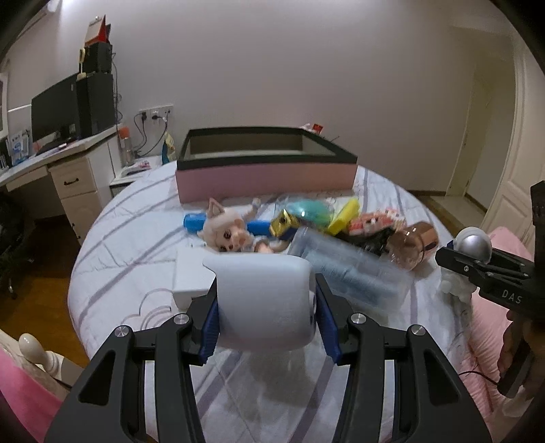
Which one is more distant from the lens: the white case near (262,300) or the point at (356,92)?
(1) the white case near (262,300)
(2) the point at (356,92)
(2) the point at (356,92)

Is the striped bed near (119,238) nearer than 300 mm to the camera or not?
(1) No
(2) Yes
(2) Yes

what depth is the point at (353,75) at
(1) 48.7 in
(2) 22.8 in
(1) 48.7 in

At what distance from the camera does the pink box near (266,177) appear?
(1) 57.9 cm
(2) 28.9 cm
(2) 28.9 cm

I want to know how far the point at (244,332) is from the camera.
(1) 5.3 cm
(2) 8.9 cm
(2) 8.9 cm

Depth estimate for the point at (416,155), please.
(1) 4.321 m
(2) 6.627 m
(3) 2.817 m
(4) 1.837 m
(4) 1.837 m

